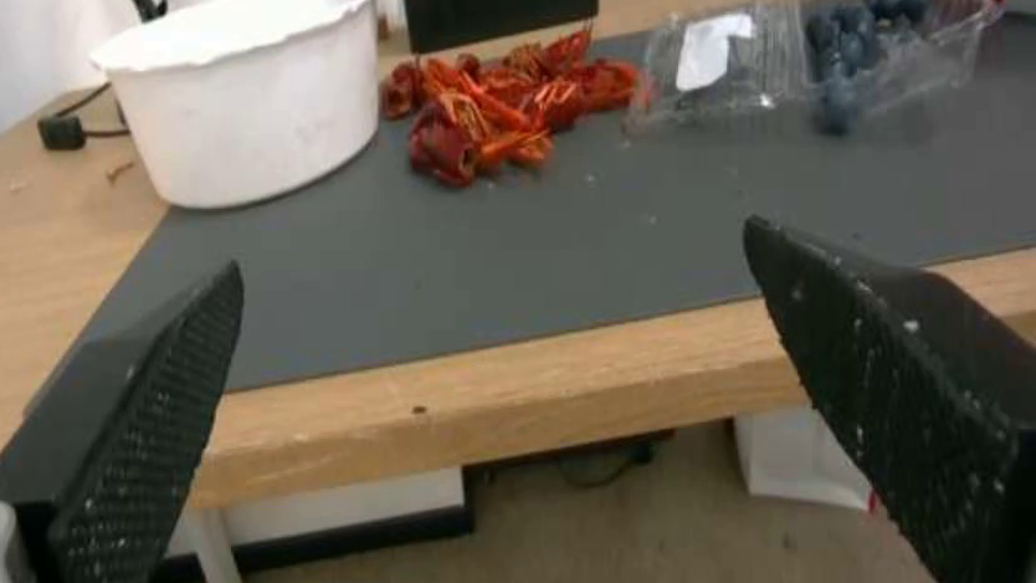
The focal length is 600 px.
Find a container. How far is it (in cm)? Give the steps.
Location: (247, 92)
Edge pixels: (131, 129), (375, 62)
Size in the image = sqrt((375 - 131)^2 + (129 - 62)^2) = 253 px
Physical size: about 17.8 cm
Depth = focal length * physical size / size in the image = 600 * 17.8 / 253 = 42.2 cm
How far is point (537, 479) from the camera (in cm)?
127.8
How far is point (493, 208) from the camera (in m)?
0.374
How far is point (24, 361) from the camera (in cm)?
32.4
